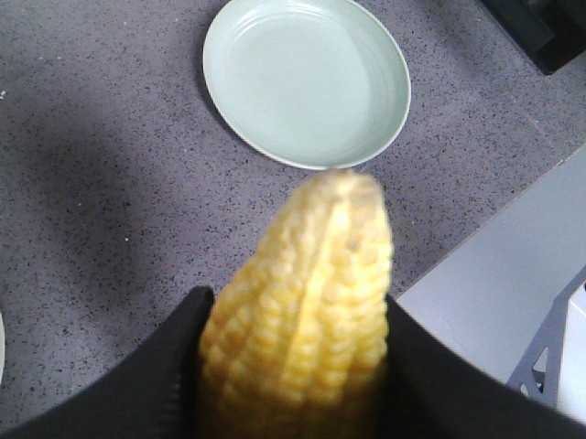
Compute the norm of the vector from the spot at pixel (203, 274) to the spot at pixel (21, 258).
a) 21.2 centimetres b) 13.2 centimetres
b
Does the gap between the lens and the spot at pixel (164, 351) exceed 20 centimetres?
a) Yes b) No
b
Is the spot at pixel (157, 57) less than 20 centimetres away from where the picture was taken?
a) No b) Yes
a
